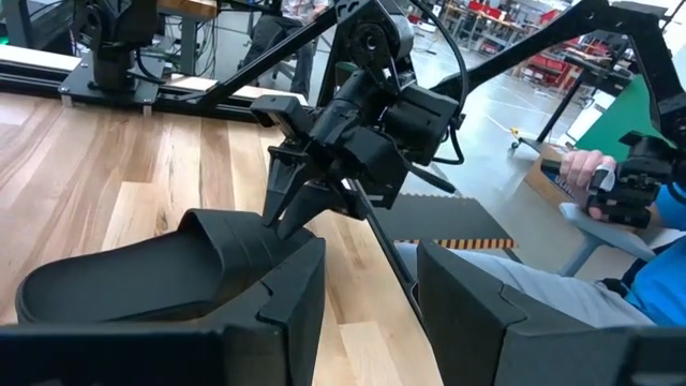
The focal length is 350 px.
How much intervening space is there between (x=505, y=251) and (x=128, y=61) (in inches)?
88.14

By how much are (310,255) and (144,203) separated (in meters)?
0.397

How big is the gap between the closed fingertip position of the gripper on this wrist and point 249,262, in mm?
227

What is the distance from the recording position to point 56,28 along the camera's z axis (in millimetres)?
1717

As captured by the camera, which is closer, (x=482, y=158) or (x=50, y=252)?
(x=50, y=252)

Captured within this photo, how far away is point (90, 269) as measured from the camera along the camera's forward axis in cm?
29.3

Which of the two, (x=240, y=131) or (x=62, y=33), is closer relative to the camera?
(x=240, y=131)

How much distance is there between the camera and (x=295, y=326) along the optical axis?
0.200 feet

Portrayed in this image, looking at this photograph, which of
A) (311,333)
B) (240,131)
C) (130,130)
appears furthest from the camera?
(240,131)

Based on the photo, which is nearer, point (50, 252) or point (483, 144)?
point (50, 252)

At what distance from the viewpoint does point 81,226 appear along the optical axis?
0.360 m

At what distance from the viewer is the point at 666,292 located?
68.7 centimetres

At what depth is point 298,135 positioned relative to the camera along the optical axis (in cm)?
33.0

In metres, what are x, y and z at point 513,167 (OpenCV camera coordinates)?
(1.656, -0.280, 3.399)

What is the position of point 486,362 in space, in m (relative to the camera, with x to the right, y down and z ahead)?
(0.027, 0.031, 0.065)

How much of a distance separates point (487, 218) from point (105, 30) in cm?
238.6

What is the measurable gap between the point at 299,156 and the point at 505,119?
15.669ft

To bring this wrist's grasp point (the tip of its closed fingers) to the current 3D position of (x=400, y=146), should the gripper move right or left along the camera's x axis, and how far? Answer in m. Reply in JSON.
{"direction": "right", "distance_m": 0.047}

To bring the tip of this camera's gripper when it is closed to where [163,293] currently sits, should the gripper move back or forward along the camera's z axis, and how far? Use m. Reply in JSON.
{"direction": "forward", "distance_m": 0.184}

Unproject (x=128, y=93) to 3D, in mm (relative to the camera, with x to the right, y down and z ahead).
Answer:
(-355, -167, 563)

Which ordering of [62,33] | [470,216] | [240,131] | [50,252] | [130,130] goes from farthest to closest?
[470,216]
[62,33]
[240,131]
[130,130]
[50,252]

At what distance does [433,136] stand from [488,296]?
0.994 feet

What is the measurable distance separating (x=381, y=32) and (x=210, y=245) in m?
0.259

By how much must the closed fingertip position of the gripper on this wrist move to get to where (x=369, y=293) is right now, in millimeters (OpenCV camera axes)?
(17, 93, 292)

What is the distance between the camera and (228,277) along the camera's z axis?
29.9 cm

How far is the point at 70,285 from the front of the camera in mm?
277

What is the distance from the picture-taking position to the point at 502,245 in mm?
2243
